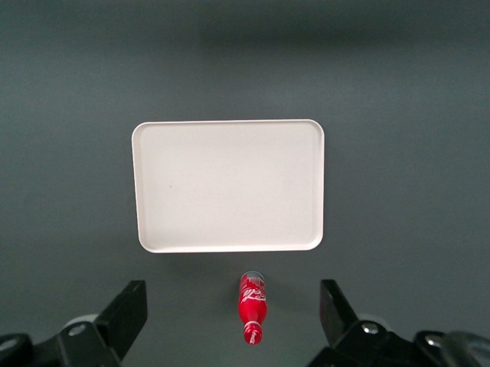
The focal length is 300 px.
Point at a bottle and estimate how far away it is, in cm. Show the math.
Pixel: (253, 306)
Edge pixels: (238, 308), (266, 308)
Span in pixels = 266 - 238 = 28 px
Actual span ≈ 5.0 cm
Depth = focal length × actual span / span in pixels = 300 × 5.0 / 28 = 53.6 cm
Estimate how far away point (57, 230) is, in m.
0.603
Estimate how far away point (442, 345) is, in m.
0.088
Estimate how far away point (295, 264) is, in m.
0.623
